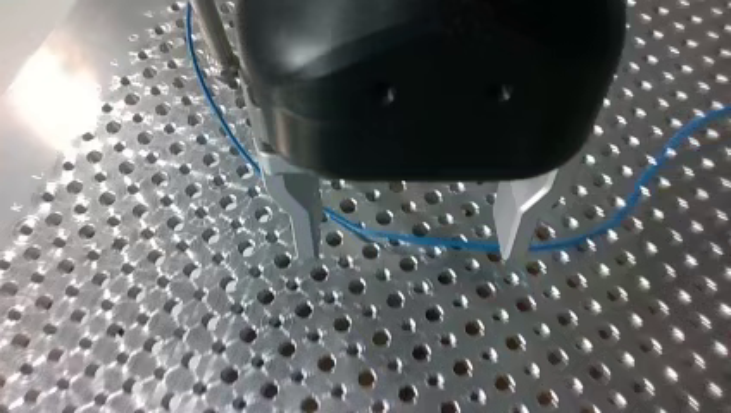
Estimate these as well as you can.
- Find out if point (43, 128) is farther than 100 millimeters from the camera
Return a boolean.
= true
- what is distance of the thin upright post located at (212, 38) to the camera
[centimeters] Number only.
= 28.2
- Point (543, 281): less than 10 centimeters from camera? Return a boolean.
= false
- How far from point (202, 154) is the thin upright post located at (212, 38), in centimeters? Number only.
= 6.2
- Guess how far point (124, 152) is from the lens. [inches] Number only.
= 11.4
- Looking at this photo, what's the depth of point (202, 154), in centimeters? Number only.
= 28.7
